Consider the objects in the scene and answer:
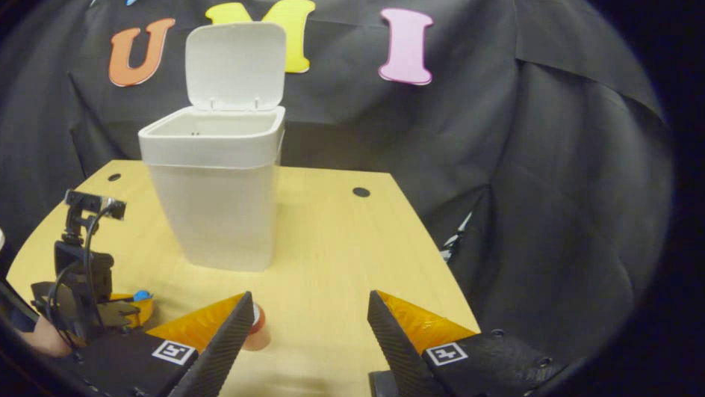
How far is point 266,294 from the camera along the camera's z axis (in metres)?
0.364

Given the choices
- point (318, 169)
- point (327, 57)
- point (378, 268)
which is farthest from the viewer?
point (318, 169)

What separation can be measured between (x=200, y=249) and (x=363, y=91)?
63.6 cm

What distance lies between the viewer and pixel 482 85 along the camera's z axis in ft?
2.059

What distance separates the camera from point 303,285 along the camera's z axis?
40.1 centimetres

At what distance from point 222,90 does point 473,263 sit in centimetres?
110.1

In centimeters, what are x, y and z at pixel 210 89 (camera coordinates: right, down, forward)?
(-25.2, -23.1, 33.7)

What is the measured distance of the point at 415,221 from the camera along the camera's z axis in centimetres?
63.5

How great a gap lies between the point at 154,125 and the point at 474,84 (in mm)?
863

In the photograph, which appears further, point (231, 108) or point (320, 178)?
point (320, 178)

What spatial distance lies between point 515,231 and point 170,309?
3.111ft

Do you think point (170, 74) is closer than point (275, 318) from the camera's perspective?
No

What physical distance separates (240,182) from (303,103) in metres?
0.475

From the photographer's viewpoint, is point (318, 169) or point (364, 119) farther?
point (318, 169)

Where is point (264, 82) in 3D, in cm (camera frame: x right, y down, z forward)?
(-15.0, -23.6, 35.7)

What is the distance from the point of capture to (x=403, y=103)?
2.250 feet

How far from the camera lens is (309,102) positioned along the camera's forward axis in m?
0.654

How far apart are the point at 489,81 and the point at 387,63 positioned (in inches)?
14.40

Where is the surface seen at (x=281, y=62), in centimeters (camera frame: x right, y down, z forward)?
(-11.3, -26.8, 33.6)

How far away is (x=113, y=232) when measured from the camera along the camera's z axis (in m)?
0.343

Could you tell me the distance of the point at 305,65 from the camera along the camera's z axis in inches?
23.18

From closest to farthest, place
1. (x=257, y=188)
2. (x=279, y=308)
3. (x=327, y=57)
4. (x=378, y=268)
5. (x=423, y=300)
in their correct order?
(x=257, y=188), (x=279, y=308), (x=423, y=300), (x=378, y=268), (x=327, y=57)

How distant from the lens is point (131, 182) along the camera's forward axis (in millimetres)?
512
